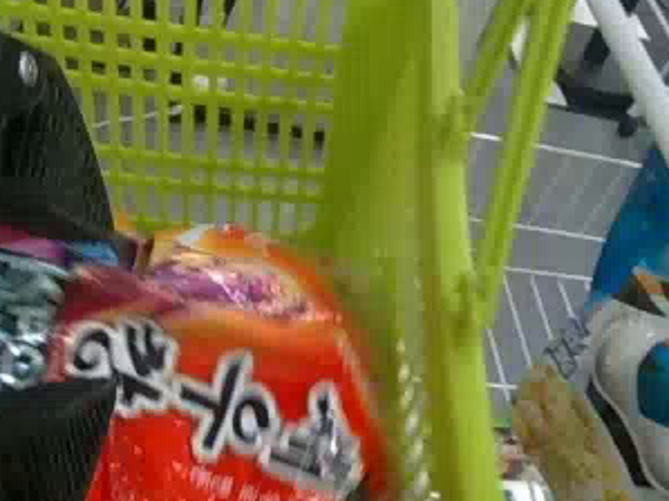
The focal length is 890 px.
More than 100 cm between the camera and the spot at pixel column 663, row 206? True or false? false
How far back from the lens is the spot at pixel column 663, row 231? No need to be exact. Maybe 47 cm.
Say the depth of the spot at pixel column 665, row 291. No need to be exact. It's about 47 cm away.
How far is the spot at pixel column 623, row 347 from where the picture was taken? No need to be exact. About 47 cm.
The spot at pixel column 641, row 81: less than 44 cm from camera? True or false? true
